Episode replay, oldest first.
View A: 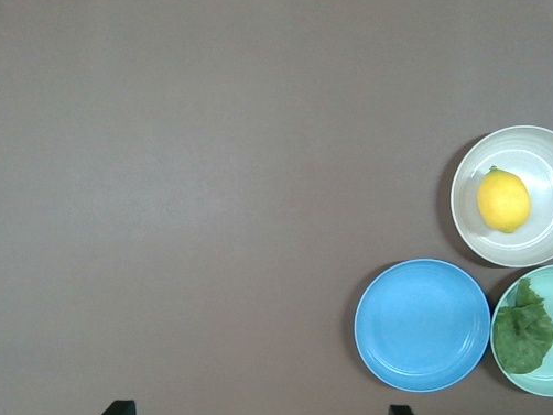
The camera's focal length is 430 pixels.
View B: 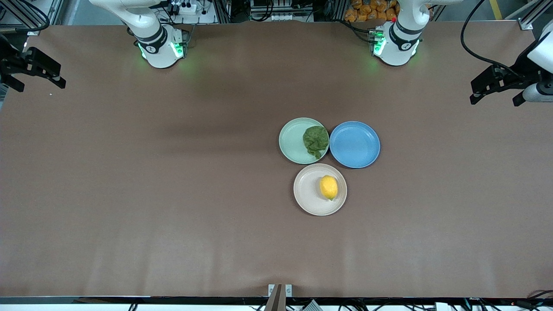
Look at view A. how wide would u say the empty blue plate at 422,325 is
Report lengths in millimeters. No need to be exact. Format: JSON {"answer_mm": 197}
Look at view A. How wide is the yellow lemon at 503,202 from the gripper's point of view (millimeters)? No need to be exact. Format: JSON {"answer_mm": 73}
